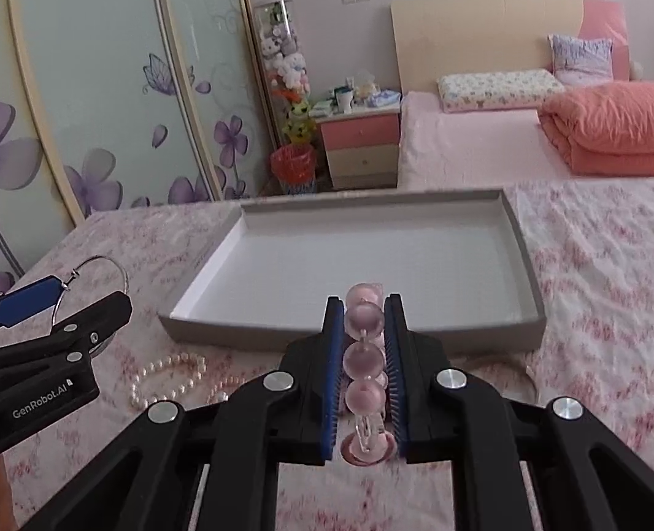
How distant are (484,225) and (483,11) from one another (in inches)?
78.18

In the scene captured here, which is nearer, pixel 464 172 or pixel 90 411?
pixel 90 411

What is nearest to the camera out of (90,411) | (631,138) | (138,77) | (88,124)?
(90,411)

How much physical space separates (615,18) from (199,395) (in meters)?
2.624

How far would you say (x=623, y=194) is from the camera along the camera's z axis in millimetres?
376

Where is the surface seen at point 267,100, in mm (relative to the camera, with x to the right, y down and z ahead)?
(-412, -1070, 2303)

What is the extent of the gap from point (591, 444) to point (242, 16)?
2.480 metres

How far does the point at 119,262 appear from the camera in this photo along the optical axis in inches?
19.67

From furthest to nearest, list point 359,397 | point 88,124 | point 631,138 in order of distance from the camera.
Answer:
point 88,124 → point 631,138 → point 359,397

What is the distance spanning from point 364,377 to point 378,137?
2.009 metres

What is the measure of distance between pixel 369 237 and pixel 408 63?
75.75 inches

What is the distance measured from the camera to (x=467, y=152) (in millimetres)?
1283

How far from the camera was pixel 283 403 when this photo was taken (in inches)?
2.89

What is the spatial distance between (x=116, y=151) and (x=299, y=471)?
132.6 centimetres

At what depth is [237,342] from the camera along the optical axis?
316mm

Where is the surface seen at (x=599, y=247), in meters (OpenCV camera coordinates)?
(0.278, -0.009, 0.317)

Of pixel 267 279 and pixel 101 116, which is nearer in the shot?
pixel 267 279

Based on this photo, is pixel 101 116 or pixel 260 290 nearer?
pixel 260 290

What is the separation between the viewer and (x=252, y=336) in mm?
304

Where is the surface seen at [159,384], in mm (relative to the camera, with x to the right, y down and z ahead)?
(-149, 109, 304)

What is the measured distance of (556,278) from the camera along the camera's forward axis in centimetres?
30.3

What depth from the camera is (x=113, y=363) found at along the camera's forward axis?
1.090 ft

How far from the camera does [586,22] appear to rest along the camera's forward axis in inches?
58.22
